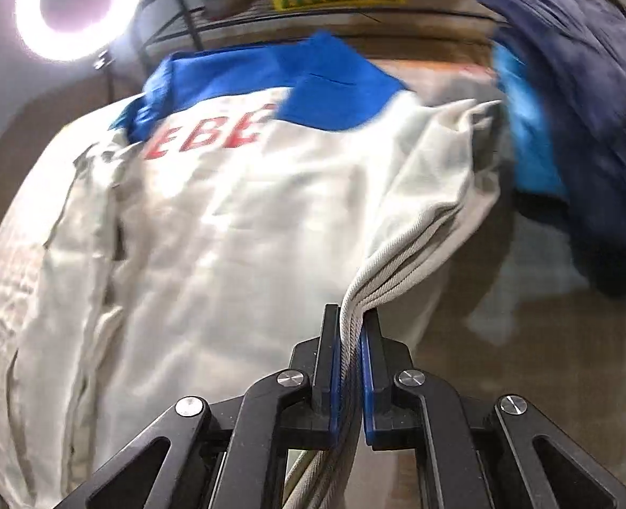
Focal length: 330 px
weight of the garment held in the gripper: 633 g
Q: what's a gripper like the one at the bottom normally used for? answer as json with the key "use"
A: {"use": "grasping and holding objects"}
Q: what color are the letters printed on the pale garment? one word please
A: red
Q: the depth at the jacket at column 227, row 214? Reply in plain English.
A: The estimated depth of the jacket at column 227, row 214 from the camera is 24.4 cm.
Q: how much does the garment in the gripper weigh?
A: it weighs 633 g
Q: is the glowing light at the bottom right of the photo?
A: no, it's at the top left
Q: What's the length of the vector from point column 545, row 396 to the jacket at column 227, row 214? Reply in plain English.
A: Straight-line distance, point column 545, row 396 to the jacket at column 227, row 214: 25.1 cm.
